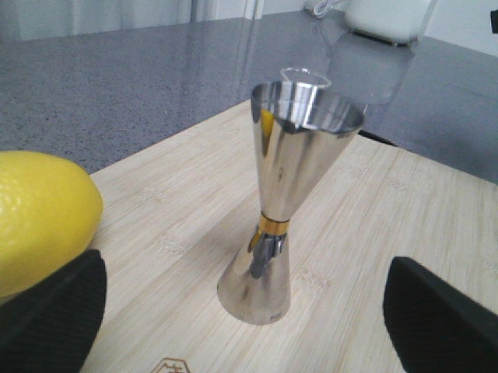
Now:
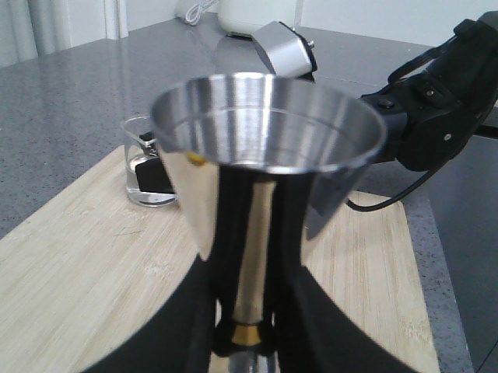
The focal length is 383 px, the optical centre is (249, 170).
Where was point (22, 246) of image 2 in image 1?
[194, 140]
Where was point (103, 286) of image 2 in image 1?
[249, 176]
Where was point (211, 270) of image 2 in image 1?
on the gripper
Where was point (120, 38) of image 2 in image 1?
[254, 19]
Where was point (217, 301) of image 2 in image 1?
on the gripper
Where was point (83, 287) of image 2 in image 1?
[235, 173]
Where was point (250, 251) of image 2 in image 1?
moved
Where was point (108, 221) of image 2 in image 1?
[250, 140]
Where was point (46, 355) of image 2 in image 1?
[213, 201]
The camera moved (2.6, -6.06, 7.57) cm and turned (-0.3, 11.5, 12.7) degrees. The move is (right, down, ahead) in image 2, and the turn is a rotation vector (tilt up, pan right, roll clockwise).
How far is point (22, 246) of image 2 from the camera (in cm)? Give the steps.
Same point in image 1: (194, 140)
Lens distortion: small
With the camera's turn undone = (194, 140) rotated by (0.3, -11.5, -12.7) degrees = (107, 159)
Disparity in y = 159 - 246 = -87 px
Pixels from centre = 159 - 170 = -11 px
Depth = (focal length × move down - pixels from centre × move ahead) / disparity = (383 × (-6.06) - (-11) × 7.57) / (-87) = (-2320.98 - (-83.27)) / (-87) = -2237.71 / (-87) = 25.7 cm
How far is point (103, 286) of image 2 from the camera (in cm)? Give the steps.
Same point in image 1: (249, 176)
Lens distortion: small
With the camera's turn undone = (249, 176) rotated by (0.3, -11.5, -12.7) degrees = (173, 183)
Disparity in y = 183 - 286 = -103 px
Pixels from centre = 183 - 170 = 13 px
Depth = (focal length × move down - pixels from centre × move ahead) / disparity = (383 × (-6.06) - 13 × 7.57) / (-103) = (-2320.98 - 98.41) / (-103) = -2419.39 / (-103) = 23.5 cm
